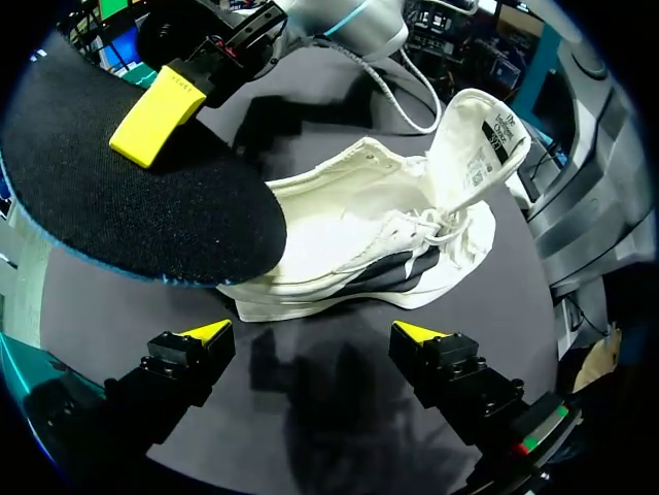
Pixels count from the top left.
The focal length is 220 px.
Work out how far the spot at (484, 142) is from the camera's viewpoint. about 97 mm
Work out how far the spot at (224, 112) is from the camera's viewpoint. about 329 mm
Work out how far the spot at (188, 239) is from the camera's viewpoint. about 67 mm
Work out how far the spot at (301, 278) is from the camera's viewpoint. about 121 mm
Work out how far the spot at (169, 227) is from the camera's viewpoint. about 62 mm
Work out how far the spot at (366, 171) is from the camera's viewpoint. about 140 mm
